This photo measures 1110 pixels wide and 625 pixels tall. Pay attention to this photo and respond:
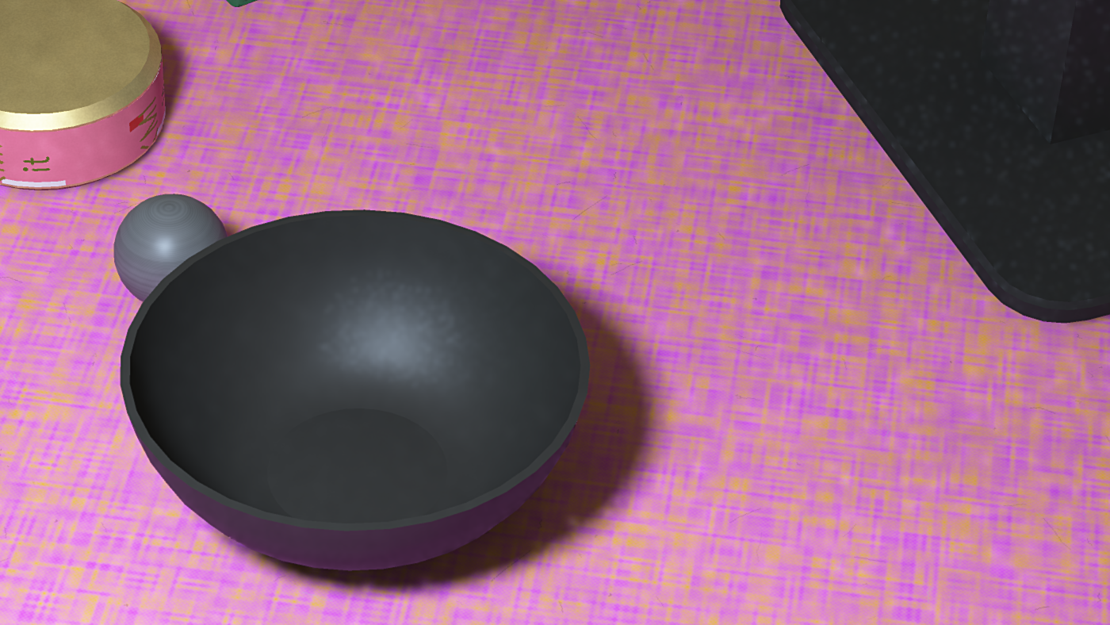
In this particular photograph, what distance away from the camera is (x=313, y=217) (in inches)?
39.76

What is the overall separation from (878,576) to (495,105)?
0.879 feet

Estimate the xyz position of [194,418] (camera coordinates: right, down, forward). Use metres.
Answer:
(-0.117, 0.034, 0.988)

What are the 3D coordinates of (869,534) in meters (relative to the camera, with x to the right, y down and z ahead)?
(0.102, 0.072, 0.984)

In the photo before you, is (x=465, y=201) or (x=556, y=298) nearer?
(x=556, y=298)

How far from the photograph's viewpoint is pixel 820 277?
1077 mm

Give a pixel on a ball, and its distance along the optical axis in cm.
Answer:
[162, 239], 102.5 cm

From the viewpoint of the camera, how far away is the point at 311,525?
90.5cm

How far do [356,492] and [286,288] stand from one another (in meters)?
0.08

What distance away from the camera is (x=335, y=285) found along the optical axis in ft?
3.35

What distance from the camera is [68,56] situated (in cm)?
109.9

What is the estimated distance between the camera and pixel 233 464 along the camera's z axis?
0.99 m

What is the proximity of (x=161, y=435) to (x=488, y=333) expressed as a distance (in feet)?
0.38

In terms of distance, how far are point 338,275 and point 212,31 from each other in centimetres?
18.9

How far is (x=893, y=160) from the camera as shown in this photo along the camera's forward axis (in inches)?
44.18

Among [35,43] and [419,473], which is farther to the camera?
[35,43]

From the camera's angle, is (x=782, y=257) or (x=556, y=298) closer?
(x=556, y=298)

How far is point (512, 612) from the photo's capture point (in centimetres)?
95.3
